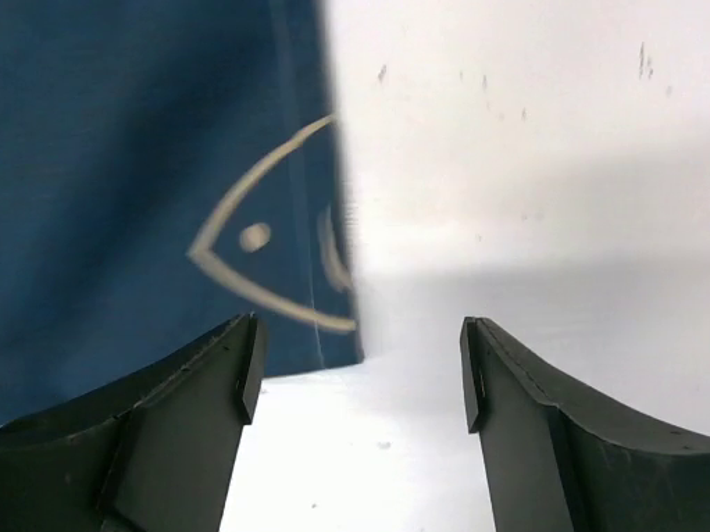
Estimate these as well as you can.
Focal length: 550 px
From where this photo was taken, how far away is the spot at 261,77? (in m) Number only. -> 0.253
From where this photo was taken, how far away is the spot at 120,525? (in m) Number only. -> 0.079
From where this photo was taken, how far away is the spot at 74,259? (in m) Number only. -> 0.271
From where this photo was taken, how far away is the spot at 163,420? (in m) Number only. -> 0.093
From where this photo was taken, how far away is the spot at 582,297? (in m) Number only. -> 0.245
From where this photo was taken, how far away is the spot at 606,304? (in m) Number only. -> 0.244
